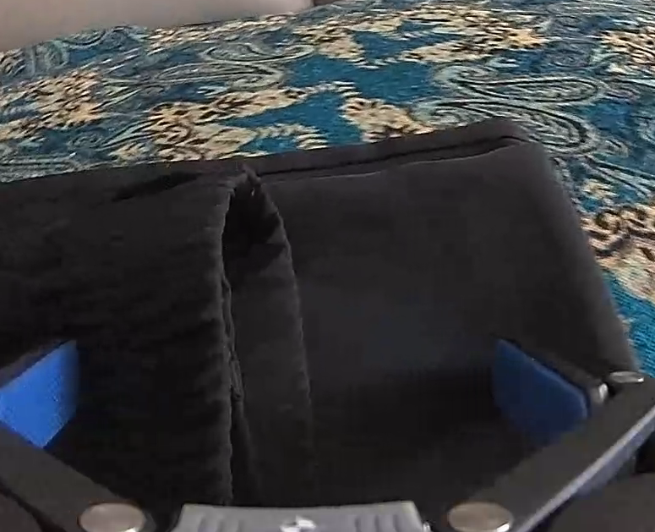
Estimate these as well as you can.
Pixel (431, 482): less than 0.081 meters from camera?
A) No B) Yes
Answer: A)
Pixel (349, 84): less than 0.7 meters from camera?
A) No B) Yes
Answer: B)
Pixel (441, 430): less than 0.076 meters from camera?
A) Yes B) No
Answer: B)
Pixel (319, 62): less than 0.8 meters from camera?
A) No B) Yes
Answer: B)
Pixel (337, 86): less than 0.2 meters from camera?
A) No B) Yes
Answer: A)
